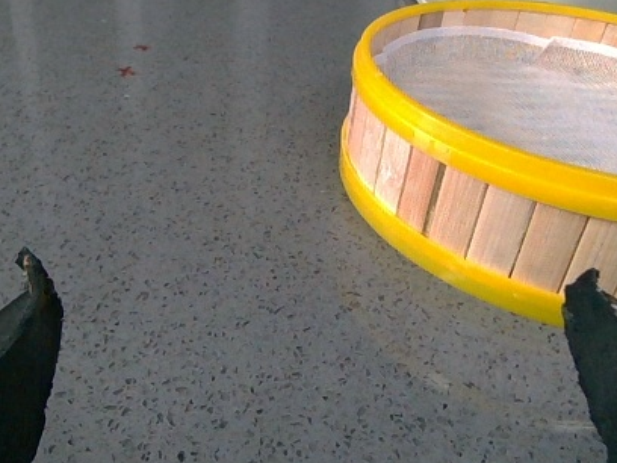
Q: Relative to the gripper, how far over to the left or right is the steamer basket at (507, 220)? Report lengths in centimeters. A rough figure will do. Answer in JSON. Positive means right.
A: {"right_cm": 9}
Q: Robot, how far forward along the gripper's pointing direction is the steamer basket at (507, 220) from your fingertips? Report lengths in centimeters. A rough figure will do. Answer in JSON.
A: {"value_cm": 11}
